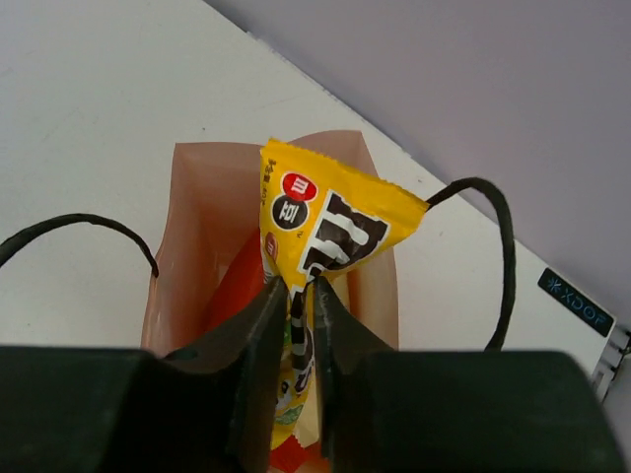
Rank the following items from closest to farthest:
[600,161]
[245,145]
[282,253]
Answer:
1. [282,253]
2. [245,145]
3. [600,161]

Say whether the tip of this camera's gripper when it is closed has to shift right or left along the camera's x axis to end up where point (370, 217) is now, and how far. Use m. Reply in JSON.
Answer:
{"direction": "right", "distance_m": 0.026}

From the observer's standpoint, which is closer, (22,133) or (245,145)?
(245,145)

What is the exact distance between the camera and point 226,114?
0.535 m

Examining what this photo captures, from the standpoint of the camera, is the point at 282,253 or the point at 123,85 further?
the point at 123,85

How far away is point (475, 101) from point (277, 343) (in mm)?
409

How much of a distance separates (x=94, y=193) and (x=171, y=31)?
0.280 m

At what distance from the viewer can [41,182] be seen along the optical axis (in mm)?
467

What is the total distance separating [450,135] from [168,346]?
0.427 m

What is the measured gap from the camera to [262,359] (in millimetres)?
88

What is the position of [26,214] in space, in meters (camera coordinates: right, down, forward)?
(-0.343, -0.033, 0.452)

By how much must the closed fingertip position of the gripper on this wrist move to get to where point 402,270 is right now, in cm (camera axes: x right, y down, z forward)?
(11.7, 1.9, 34.3)

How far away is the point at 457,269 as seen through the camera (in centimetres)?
50.4

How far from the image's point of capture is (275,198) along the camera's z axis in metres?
0.140

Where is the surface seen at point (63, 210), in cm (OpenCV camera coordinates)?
(-30.4, -3.9, 46.0)

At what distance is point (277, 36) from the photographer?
1.855 ft

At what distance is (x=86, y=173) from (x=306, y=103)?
1.007 feet

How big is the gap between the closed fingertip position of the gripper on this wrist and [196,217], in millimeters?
112

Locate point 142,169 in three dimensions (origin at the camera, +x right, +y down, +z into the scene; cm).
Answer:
(-22.2, -9.3, 49.1)

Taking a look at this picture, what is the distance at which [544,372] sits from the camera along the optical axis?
0.107ft

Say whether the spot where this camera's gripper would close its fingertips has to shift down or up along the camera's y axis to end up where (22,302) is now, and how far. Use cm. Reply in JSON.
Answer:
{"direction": "down", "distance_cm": 4.9}

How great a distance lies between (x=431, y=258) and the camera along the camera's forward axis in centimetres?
50.4

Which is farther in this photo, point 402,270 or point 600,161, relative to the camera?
point 402,270

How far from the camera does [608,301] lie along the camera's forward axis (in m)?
0.507

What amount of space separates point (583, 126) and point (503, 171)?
0.362 ft

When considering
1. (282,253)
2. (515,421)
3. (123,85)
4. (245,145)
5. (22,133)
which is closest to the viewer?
(515,421)

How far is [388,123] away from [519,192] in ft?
0.643
